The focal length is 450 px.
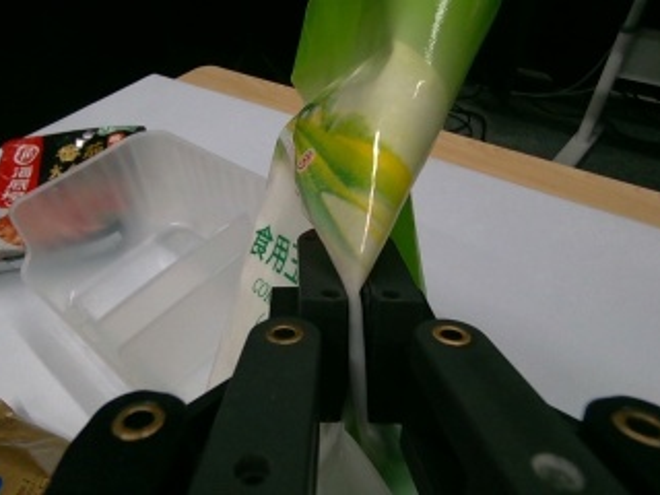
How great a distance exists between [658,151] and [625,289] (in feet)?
5.097

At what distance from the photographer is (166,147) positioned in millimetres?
343

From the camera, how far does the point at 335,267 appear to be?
0.310ft

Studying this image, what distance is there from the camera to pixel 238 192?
0.313 meters

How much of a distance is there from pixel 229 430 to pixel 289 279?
0.224ft

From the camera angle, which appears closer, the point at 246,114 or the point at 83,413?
the point at 83,413

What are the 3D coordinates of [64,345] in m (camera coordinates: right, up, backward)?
(-0.194, -0.072, -0.315)

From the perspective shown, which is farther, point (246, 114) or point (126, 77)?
point (126, 77)

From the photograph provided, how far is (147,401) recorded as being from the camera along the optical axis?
0.059 metres

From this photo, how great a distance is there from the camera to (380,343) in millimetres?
81

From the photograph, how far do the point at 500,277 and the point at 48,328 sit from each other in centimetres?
34.2

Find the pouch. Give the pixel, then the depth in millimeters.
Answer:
[351, 176], 92 millimeters

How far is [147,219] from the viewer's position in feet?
1.239

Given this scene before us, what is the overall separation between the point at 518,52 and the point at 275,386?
168.6 centimetres

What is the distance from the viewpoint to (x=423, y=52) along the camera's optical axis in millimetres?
86

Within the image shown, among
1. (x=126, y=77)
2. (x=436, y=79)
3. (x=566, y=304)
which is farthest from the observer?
(x=126, y=77)

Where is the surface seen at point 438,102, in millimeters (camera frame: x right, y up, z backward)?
(21, 28, -87)

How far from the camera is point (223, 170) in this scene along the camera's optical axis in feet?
1.020
